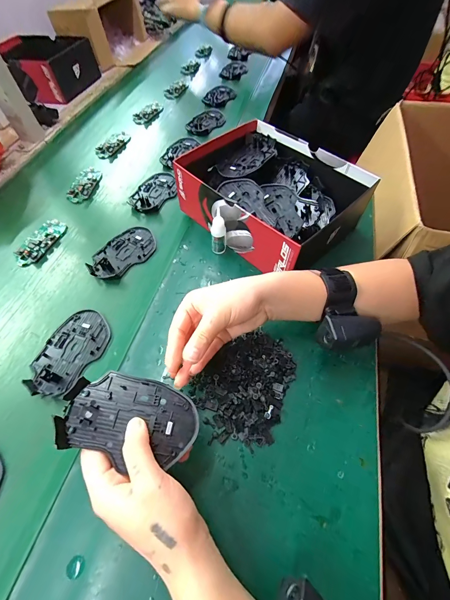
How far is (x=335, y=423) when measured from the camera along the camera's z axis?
0.987ft

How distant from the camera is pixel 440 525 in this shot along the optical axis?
26.8cm

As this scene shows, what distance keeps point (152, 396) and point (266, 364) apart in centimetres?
13.4

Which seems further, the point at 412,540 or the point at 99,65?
the point at 99,65

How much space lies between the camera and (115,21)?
0.93 metres

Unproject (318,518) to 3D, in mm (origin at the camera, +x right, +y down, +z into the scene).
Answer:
(88, 204, 256)

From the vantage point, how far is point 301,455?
284mm

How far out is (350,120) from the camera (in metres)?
0.97

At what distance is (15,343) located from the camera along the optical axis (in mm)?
359

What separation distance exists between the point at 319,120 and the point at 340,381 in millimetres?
1151

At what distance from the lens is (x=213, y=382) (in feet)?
1.04

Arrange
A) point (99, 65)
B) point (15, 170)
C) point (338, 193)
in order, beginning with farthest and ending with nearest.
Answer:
point (99, 65) > point (15, 170) > point (338, 193)

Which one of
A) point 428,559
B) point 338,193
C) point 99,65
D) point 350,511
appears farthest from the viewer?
point 99,65

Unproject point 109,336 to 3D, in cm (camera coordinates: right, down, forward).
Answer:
(-15.1, 4.8, 36.1)

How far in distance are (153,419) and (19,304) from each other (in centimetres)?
29.0

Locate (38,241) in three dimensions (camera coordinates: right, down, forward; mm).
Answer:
(-304, -95, 447)

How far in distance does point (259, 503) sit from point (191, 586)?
0.307 feet

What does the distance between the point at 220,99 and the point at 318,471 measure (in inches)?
32.35

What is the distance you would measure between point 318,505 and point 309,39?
3.232 feet

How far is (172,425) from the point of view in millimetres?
246

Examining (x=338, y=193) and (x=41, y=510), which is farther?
(x=338, y=193)

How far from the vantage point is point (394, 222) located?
408 millimetres

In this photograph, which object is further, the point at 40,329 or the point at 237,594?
the point at 40,329
